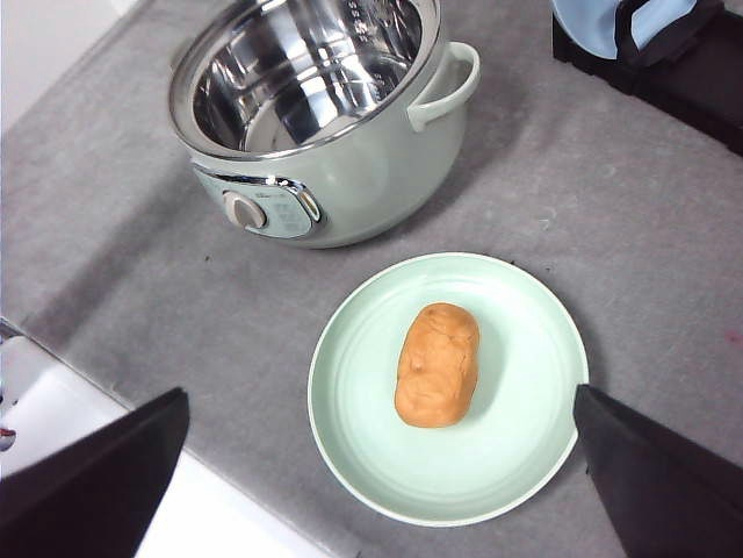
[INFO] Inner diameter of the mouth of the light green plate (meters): 0.188 m
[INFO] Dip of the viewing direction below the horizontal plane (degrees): 55°
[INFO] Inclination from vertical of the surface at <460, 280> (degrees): 62°
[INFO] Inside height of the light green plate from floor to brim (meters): 0.021 m
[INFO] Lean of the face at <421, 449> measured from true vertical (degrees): 89°
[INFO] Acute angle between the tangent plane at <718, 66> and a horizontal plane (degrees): 1°
